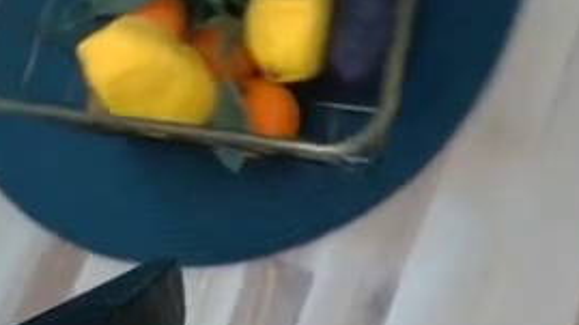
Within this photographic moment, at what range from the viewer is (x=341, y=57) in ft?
1.19

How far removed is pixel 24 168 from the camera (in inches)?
17.40

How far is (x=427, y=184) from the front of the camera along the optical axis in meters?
0.36

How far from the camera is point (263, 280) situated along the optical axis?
0.38 m

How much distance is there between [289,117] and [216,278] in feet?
0.32

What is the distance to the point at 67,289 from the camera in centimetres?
41.5

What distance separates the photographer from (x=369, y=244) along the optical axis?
36.5cm

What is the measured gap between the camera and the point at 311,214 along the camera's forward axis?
377 mm

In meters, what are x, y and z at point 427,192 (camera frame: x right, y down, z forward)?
(0.073, 0.016, 0.362)

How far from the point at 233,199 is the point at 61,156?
116mm

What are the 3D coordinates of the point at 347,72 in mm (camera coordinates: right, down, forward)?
(31, -47, 361)

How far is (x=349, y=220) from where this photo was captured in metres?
0.37

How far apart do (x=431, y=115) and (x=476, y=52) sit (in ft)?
0.14

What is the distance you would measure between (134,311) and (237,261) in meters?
0.29

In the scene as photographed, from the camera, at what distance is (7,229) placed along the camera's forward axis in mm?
438

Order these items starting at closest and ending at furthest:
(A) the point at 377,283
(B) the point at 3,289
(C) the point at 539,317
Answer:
(C) the point at 539,317 < (A) the point at 377,283 < (B) the point at 3,289

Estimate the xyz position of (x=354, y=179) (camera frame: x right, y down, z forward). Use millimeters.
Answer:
(36, 9, 375)

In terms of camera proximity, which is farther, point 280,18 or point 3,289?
point 3,289

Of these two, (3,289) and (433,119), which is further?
(3,289)

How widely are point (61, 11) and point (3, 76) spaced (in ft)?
0.18

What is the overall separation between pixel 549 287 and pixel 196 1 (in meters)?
0.23

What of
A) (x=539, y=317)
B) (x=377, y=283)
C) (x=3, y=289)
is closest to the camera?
(x=539, y=317)
